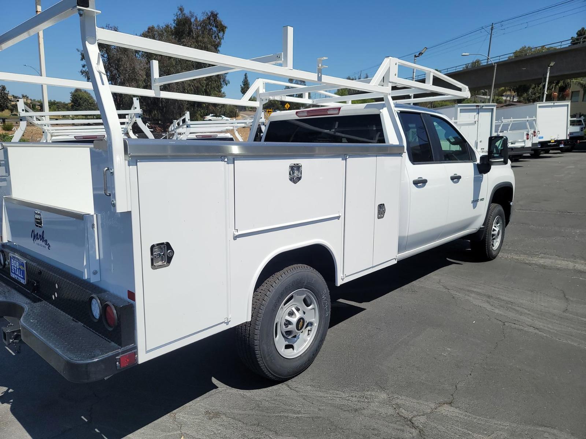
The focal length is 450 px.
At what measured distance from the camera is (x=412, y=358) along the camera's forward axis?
152 inches

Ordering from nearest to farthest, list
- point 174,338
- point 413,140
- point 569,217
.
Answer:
point 174,338
point 413,140
point 569,217

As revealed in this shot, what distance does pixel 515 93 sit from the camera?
79.8 metres

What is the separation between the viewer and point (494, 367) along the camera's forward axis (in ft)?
12.2

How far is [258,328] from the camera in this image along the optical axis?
9.90 feet

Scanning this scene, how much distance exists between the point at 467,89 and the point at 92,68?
5220 millimetres

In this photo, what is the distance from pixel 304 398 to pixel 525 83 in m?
55.0

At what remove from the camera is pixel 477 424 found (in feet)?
9.81

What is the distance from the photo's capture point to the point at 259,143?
2967 mm

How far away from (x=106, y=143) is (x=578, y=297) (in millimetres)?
5447

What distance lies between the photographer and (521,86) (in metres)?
69.4

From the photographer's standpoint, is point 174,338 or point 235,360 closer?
point 174,338

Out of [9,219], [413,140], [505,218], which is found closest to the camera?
[9,219]

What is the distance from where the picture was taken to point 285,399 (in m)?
3.25

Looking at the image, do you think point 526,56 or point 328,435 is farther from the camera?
point 526,56

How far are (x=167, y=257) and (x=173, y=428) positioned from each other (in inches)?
49.1

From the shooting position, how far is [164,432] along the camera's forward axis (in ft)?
9.41

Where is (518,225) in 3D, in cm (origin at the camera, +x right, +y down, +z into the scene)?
(469, 13, 937)

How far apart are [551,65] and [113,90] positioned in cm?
4568

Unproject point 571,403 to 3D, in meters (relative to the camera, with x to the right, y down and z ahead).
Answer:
(2.01, 1.32, 3.24)

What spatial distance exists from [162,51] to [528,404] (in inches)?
134

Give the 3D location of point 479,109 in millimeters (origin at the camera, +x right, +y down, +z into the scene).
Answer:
(8423, -4958, 20266)

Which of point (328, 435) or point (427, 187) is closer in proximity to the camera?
point (328, 435)
